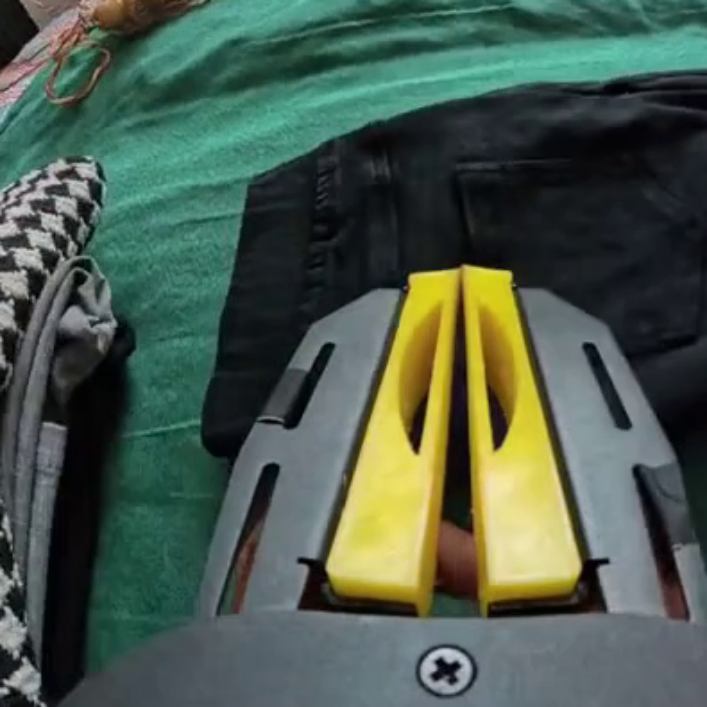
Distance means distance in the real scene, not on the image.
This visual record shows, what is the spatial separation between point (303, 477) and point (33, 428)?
8.34 inches

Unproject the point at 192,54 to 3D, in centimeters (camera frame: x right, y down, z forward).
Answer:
(-16.4, -27.1, 41.4)

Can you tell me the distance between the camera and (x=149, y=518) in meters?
0.257

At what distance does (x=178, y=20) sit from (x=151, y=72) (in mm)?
82

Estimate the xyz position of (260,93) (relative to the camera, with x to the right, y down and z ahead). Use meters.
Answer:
(-0.086, -0.212, 0.386)

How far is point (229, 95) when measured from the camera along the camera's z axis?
1.302 ft

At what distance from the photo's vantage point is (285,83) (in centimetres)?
38.2

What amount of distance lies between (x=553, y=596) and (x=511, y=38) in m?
0.409

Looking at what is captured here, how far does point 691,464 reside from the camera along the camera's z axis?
185 millimetres

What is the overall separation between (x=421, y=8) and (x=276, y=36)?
13.1 cm

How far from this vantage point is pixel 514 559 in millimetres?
66

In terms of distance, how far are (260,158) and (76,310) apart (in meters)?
0.167

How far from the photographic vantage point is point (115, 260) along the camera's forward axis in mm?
341

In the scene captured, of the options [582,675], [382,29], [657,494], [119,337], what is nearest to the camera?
[582,675]

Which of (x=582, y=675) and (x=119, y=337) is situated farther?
(x=119, y=337)

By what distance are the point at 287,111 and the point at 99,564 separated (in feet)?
1.086

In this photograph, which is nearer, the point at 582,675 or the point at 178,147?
the point at 582,675

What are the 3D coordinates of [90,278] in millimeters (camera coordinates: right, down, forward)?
(-148, -37, 263)

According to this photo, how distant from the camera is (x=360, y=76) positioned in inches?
14.18

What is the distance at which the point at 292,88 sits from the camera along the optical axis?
0.377m

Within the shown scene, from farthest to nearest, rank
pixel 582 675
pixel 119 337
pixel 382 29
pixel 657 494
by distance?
pixel 382 29
pixel 119 337
pixel 657 494
pixel 582 675

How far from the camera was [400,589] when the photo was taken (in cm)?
6.7

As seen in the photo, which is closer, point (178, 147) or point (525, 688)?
point (525, 688)
